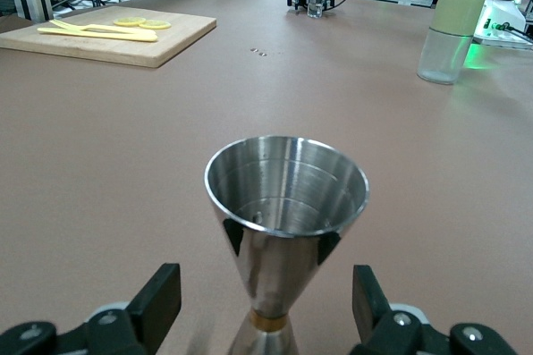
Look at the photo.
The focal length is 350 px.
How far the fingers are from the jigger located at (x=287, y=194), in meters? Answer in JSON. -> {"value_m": 0.060}
